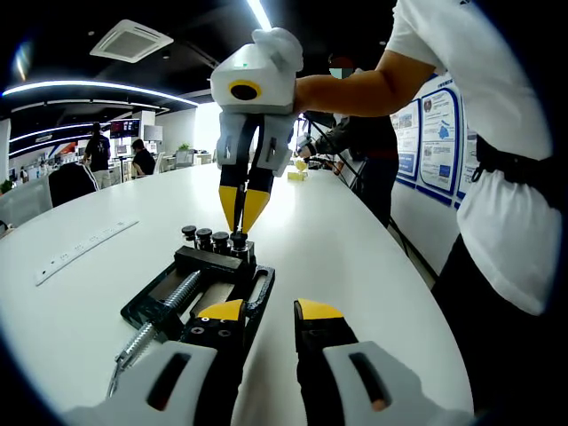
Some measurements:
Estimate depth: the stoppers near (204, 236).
0.6 ft
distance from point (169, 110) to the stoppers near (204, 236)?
23.5 ft
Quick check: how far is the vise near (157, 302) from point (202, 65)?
15.6 ft
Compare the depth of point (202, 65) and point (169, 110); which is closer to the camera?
point (202, 65)
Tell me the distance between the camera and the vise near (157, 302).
0.4 ft
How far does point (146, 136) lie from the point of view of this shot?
9.4 ft
